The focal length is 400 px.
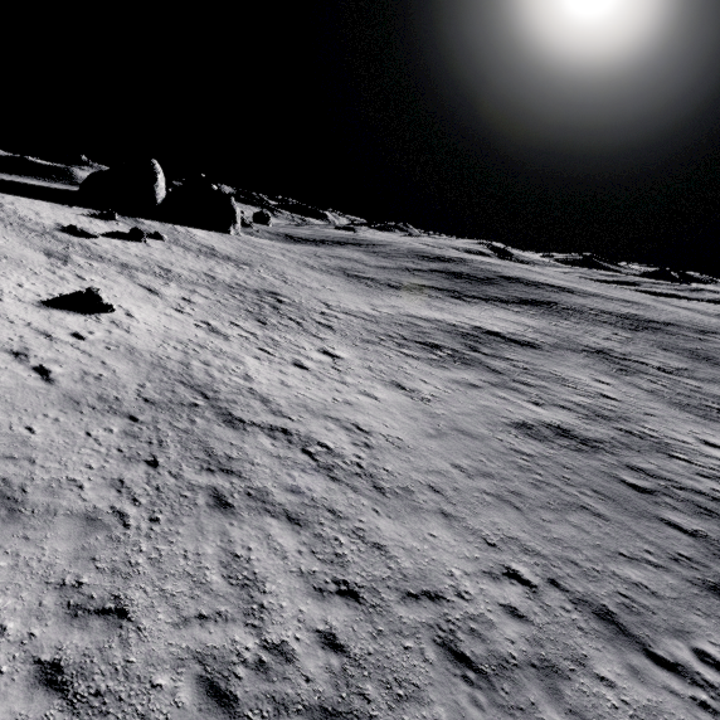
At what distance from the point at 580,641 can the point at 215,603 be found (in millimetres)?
7415

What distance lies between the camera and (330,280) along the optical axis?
47405mm

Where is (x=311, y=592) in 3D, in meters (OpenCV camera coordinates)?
(-0.96, 4.63, 7.89)

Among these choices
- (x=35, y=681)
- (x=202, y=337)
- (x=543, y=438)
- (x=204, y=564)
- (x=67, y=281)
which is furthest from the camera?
(x=67, y=281)

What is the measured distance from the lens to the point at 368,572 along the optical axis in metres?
8.64

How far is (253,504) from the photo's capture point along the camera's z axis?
9778 millimetres

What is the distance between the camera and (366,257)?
7464cm

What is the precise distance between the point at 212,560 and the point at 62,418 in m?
6.20

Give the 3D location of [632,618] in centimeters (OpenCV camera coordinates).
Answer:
(623, 591, 889)

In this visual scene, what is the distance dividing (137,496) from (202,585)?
2.84 meters

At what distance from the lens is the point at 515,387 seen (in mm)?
22976

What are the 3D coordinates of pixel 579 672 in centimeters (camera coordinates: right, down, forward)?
(422, 601, 746)

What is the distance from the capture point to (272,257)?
52.7 metres

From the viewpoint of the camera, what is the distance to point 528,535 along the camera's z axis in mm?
10958

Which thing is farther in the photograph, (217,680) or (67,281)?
(67,281)

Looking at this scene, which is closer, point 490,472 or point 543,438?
point 490,472

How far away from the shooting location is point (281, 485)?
10727 mm

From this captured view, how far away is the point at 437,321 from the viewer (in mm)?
36563

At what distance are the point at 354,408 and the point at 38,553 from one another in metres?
10.7

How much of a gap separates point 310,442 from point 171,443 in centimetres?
406

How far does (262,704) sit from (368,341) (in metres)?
21.4

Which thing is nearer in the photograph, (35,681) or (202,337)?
(35,681)

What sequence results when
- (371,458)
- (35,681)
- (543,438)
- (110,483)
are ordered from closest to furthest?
(35,681) < (110,483) < (371,458) < (543,438)
